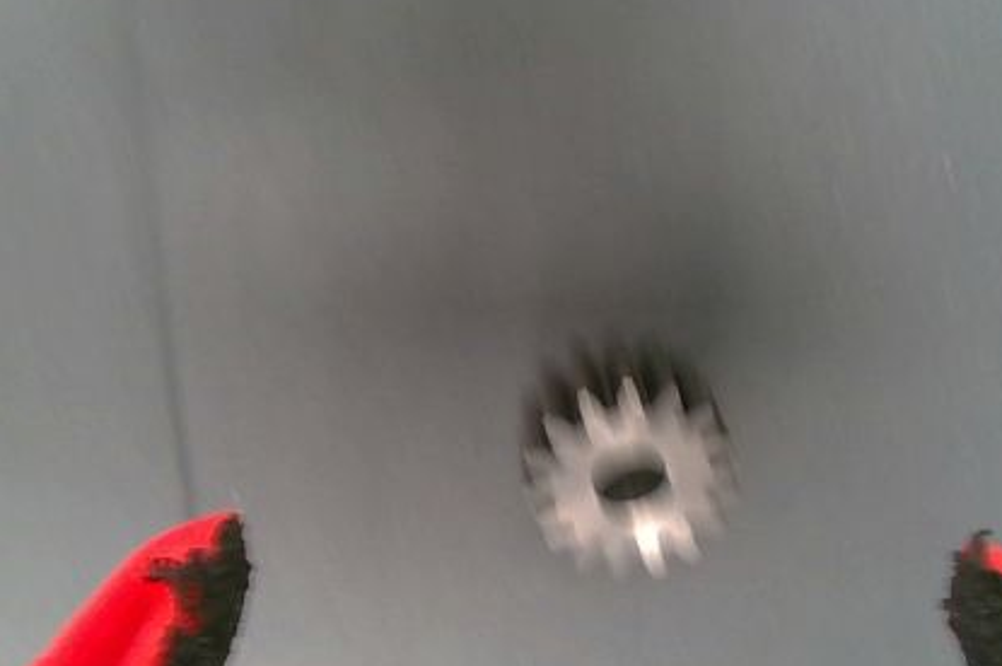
**Any idea how wide the smaller gear at (628, 437) is?**
4.5 centimeters

**Tell me the distance from the viewpoint to the smaller gear at (628, 437).**
21.2 centimeters

